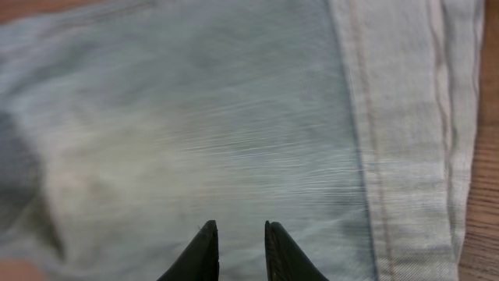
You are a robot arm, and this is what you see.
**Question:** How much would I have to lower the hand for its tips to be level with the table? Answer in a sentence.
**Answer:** The fingertips are 6.5 cm off the table.

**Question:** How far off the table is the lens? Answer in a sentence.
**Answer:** The lens's height over the table is 14.5 cm.

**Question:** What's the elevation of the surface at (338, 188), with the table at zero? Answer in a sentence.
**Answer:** Measured up from the table, the surface at (338, 188) is at 0.0 cm.

